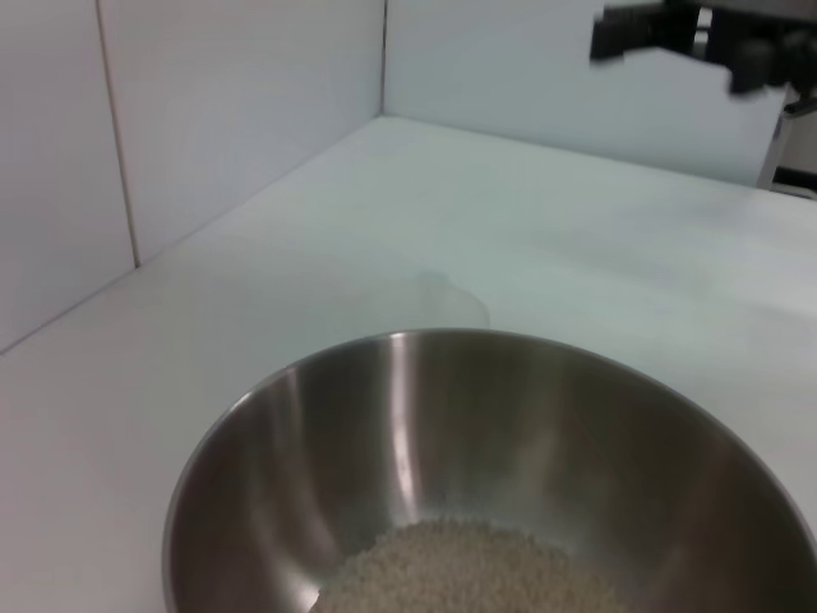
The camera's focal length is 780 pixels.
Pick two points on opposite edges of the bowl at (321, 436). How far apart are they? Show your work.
Physical size ≈ 21.7 cm
Edge pixels: (184, 471), (769, 471)
Size in the image = 769 - 184 = 585 px
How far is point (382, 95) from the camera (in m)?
0.859
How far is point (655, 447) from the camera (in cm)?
33.9
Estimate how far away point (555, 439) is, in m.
0.366
